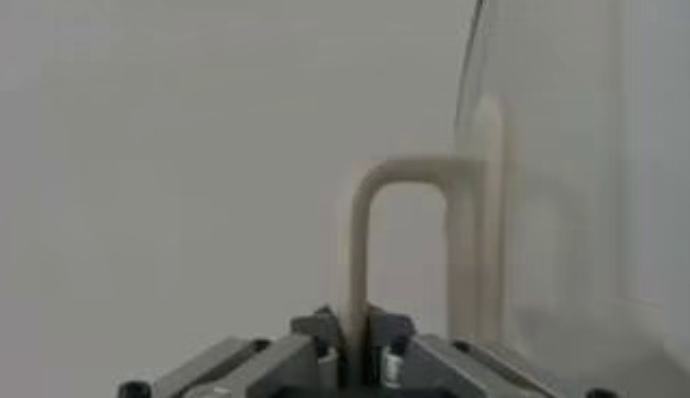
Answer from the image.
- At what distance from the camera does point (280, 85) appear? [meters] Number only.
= 0.583
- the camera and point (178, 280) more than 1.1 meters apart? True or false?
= False.
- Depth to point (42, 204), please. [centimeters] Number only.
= 60.8
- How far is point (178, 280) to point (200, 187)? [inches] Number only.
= 3.3
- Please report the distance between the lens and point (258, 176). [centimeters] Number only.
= 59.6
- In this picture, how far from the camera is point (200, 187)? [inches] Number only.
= 23.6
